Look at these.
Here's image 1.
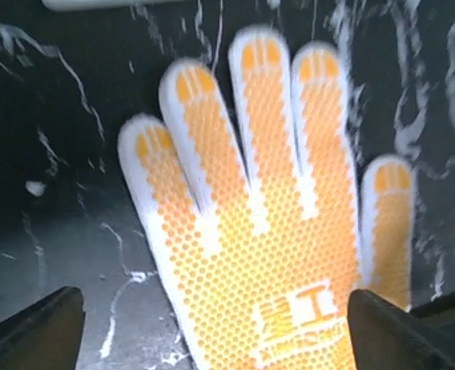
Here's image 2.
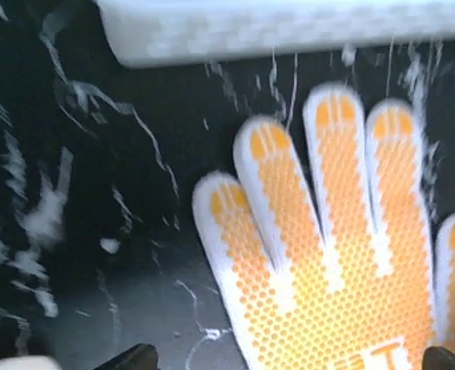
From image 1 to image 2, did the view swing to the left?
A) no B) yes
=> B
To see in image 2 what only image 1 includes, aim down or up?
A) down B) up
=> A
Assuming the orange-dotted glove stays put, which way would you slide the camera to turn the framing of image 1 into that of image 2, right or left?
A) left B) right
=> A
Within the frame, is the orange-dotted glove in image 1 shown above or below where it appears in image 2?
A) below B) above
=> B
